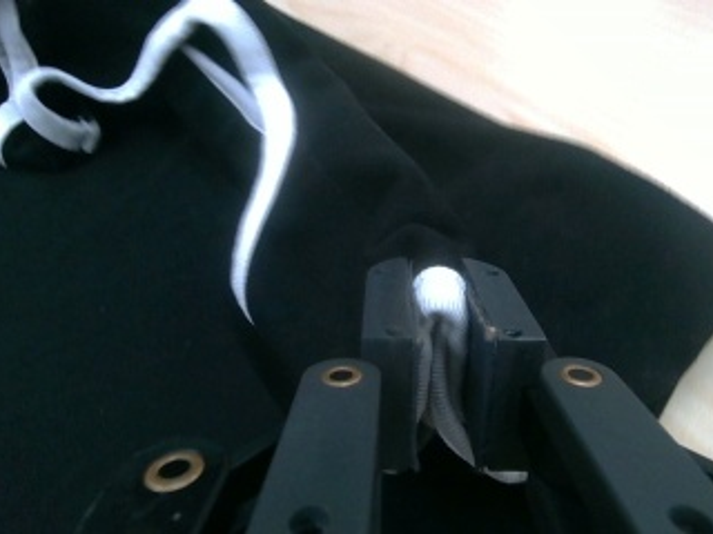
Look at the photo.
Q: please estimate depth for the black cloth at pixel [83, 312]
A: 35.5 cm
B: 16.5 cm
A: B
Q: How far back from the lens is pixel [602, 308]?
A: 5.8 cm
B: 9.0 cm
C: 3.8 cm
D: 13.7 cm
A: D
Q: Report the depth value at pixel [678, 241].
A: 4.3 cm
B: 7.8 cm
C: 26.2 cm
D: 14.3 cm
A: D
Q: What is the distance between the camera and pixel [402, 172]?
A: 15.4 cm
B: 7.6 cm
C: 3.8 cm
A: A
